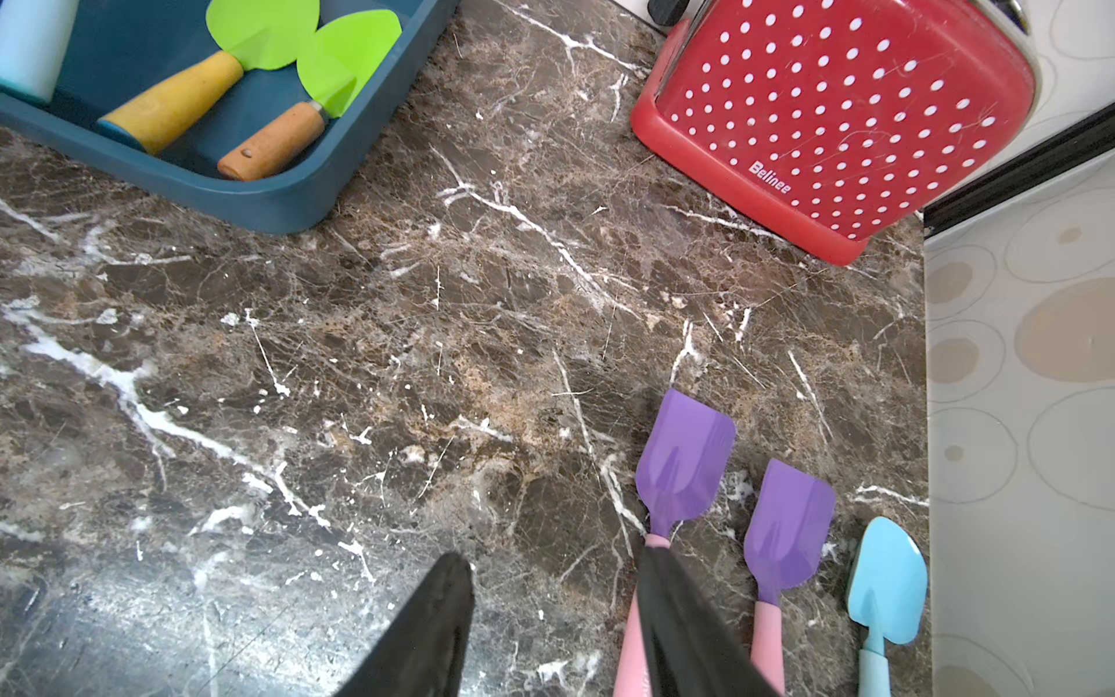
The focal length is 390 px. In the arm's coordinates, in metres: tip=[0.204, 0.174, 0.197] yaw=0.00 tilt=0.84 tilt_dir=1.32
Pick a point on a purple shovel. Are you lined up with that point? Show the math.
Purple shovel: pixel (683, 460)
Spot straight below the gripper: (484, 522)
Gap right in the image ~ 0.147 m
Gap up in the image ~ 0.042 m
Image right, in the arm's axes = (cos(yaw), sin(yaw)) = (cos(0.00), sin(0.00)) = (1.000, 0.000)
Image up, in the arm's axes = (-sin(yaw), cos(yaw)) = (0.000, 1.000)
Move = gap right * image right + gap up * image up = 0.147 * (1.000, 0.000) + 0.042 * (0.000, 1.000) = (0.147, 0.042) m
Target = tip + move = (0.204, 0.174) + (0.147, 0.042) = (0.351, 0.216) m
Distance to move = sqrt(0.147**2 + 0.042**2) = 0.153 m
Lined up (within 0.02 m)? 0.153 >= 0.02, so no
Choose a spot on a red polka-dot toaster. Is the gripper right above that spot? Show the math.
Red polka-dot toaster: pixel (826, 110)
Spot straight below the gripper: (484, 522)
Gap right in the image ~ 0.236 m
Gap up in the image ~ 0.286 m
Image right, in the arm's axes = (cos(yaw), sin(yaw)) = (cos(0.00), sin(0.00)) = (1.000, 0.000)
Image up, in the arm's axes = (-sin(yaw), cos(yaw)) = (0.000, 1.000)
Move = gap right * image right + gap up * image up = 0.236 * (1.000, 0.000) + 0.286 * (0.000, 1.000) = (0.236, 0.286) m
Target = tip + move = (0.204, 0.174) + (0.236, 0.286) = (0.440, 0.460) m
Distance to move = sqrt(0.236**2 + 0.286**2) = 0.371 m
Lined up (within 0.02 m)? 0.371 >= 0.02, so no
